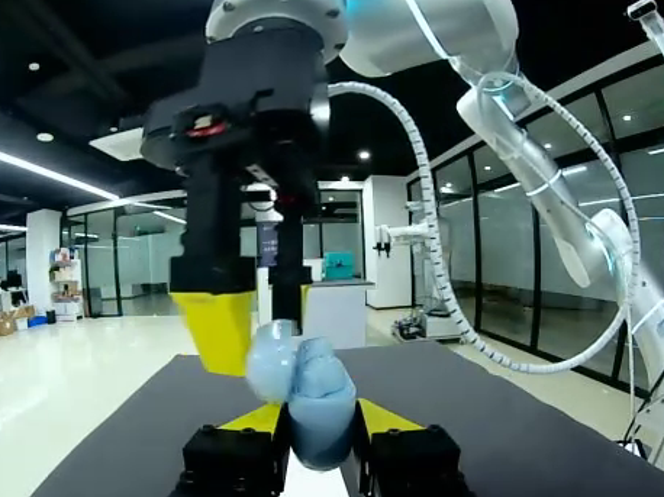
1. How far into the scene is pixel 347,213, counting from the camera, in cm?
532.6 cm
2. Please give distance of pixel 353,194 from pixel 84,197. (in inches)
206.2 in
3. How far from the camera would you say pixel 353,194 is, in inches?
211.4 in
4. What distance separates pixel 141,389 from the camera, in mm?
454 mm
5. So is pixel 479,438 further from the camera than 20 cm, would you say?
Yes
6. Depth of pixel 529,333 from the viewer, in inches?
98.7 in
